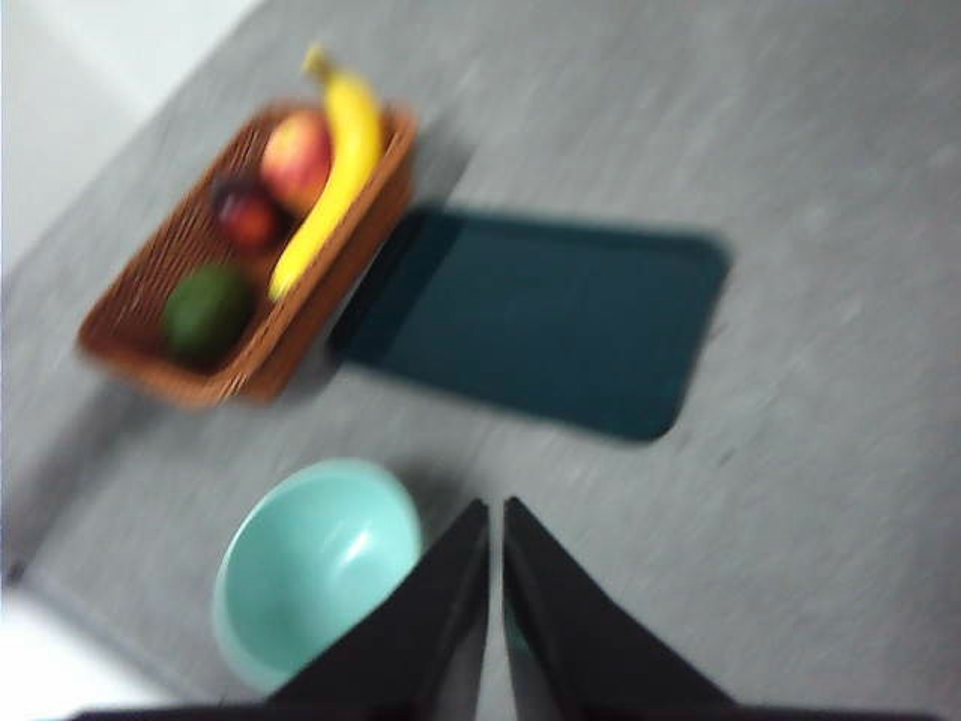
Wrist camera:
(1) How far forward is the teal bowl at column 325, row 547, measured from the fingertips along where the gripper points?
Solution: 0.243 m.
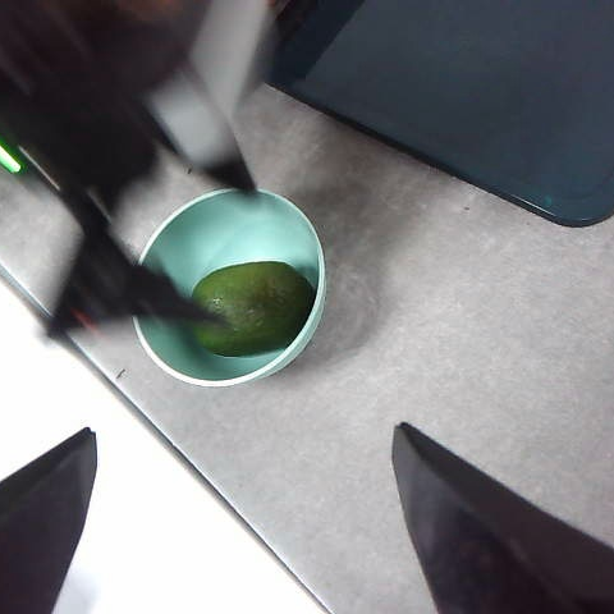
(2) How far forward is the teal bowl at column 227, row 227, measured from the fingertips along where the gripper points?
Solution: 0.256 m.
